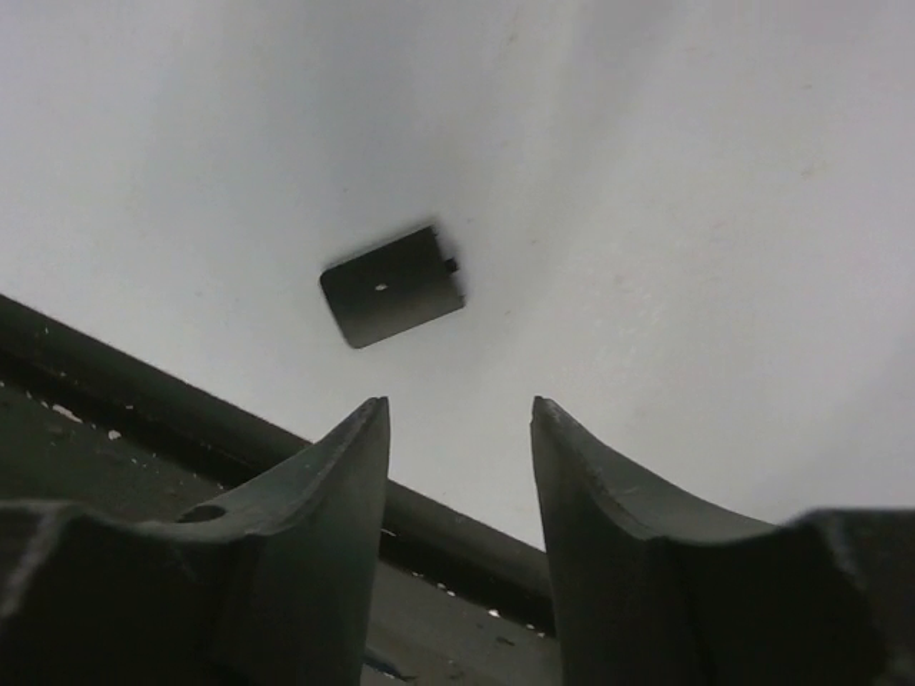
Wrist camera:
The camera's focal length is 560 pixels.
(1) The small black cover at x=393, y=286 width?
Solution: Roughly 4 cm
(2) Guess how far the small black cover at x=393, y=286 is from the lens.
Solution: Roughly 25 cm
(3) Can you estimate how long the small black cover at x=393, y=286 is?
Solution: Roughly 6 cm
